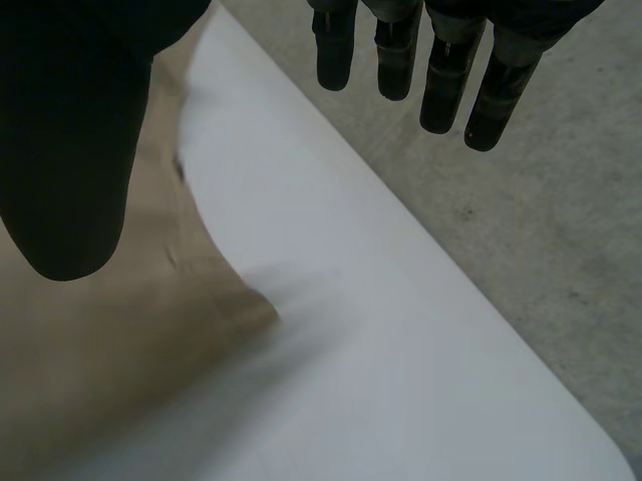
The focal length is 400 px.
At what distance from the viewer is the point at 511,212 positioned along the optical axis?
63.9 cm

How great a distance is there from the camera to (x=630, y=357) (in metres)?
0.580

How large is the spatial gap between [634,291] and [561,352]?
0.140 metres

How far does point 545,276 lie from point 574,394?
0.195m

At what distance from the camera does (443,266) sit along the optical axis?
2.102ft

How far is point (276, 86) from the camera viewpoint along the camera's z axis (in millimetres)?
751

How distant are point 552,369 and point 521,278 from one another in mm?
155

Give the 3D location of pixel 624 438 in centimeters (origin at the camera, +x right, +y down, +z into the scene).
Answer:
(46.8, 30.7, 59.8)

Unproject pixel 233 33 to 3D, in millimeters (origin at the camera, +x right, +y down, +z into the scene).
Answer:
(-170, -412, 794)

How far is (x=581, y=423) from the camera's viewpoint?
0.575 meters

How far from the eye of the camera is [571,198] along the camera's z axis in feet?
1.944

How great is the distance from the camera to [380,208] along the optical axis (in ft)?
2.114

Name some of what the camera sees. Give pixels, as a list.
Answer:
- shorts [101,362]

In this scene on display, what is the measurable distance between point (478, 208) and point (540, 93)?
19.6cm

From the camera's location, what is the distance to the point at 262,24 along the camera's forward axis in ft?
2.764
